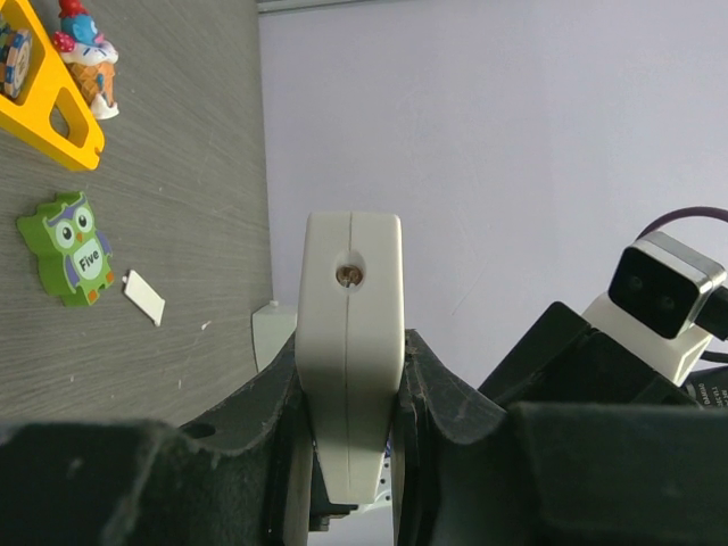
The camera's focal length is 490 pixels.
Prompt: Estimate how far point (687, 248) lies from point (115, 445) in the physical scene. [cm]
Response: 28.0cm

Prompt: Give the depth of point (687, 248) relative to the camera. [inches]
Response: 9.7in

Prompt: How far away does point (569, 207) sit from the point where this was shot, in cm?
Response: 84.6cm

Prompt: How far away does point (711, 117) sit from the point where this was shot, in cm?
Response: 83.4cm

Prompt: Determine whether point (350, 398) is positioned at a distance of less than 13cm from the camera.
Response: yep

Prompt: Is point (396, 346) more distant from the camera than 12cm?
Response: nope

